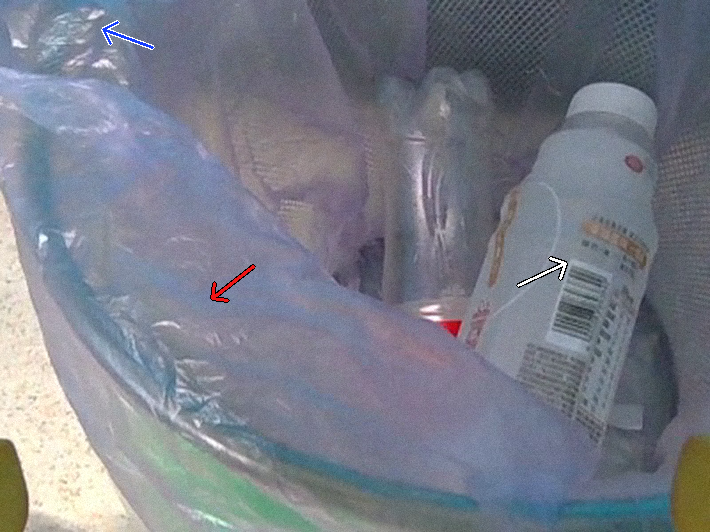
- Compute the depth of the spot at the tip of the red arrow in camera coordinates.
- 146 mm
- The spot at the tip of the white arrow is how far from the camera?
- 286 mm
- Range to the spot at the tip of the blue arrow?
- 188 mm
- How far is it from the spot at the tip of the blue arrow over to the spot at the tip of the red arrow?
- 93 mm
